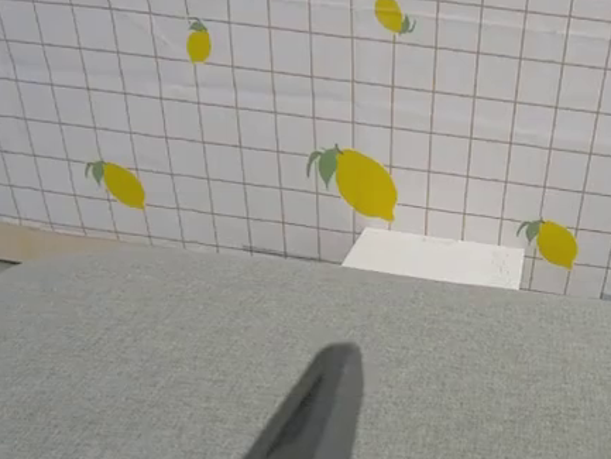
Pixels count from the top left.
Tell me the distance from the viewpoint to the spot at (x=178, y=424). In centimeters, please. 29.7 cm.
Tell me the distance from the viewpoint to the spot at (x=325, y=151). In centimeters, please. 93.2 cm.
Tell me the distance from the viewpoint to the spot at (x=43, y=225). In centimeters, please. 114.1 cm.
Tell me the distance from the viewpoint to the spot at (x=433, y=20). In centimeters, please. 81.3 cm.
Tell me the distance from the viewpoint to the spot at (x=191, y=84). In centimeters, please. 95.1 cm.
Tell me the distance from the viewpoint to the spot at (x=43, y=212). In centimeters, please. 113.0 cm.
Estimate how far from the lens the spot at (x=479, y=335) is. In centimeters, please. About 34.6 cm from the camera.
